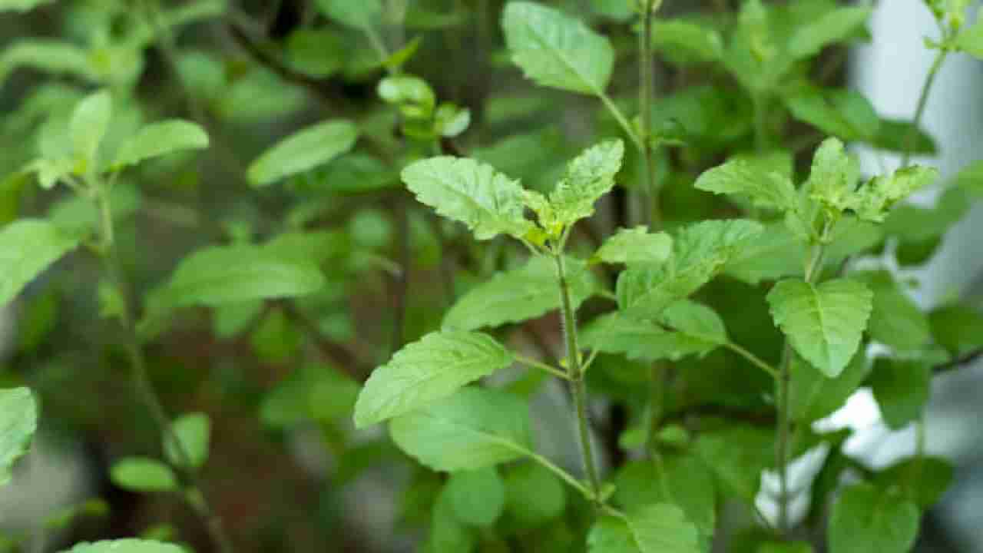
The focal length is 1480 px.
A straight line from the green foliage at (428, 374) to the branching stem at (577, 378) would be 1.5 inches long.
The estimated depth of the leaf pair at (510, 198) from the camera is 13.1 inches.
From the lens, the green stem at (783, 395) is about 15.0 inches away.
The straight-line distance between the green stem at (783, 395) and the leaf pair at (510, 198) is 3.9 inches.
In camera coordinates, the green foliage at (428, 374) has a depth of 13.1 inches.
